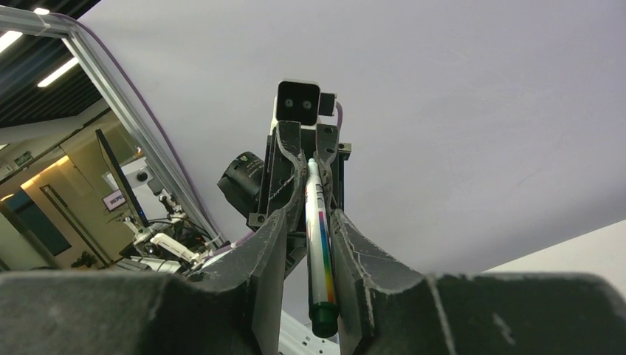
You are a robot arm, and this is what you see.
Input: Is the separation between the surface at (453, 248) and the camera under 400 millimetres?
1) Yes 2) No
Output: 2
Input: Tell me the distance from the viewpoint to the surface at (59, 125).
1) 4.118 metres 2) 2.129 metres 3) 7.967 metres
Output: 1
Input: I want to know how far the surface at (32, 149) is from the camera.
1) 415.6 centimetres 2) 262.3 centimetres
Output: 1
